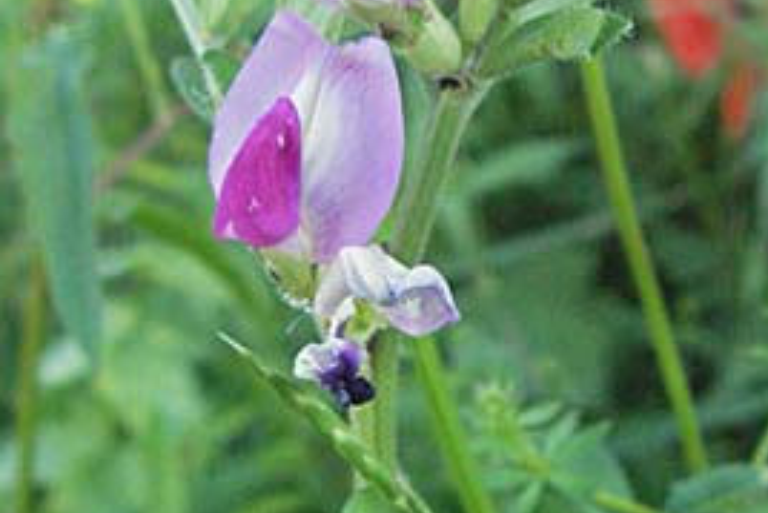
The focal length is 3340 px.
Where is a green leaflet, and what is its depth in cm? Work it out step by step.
Position in the image: (58, 179)
Edge pixels: (41, 41), (93, 362)
Span in the image = √((93 - 41)² + (362 - 41)²) = 325 px
True span ≈ 4.1 cm
Distance from the camera = focal length × true span / span in the image = 3340 × 4.1 / 325 = 42.1 cm
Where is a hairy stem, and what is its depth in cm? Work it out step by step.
Position in the image: (643, 262)
Edge pixels: (588, 61), (697, 468)
Span in the image = √((697 - 588)² + (468 - 61)²) = 421 px
True span ≈ 4.9 cm
Distance from the camera = focal length × true span / span in the image = 3340 × 4.9 / 421 = 38.9 cm
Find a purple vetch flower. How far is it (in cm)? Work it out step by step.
Position in the image: (308, 141)
Edge pixels: (285, 253), (328, 44)
Span in the image = √((328 - 285)² + (253 - 44)²) = 213 px
True span ≈ 1.8 cm
Distance from the camera = focal length × true span / span in the image = 3340 × 1.8 / 213 = 28.2 cm
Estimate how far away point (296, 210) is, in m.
0.282
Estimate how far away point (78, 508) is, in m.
0.549
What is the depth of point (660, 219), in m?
0.617
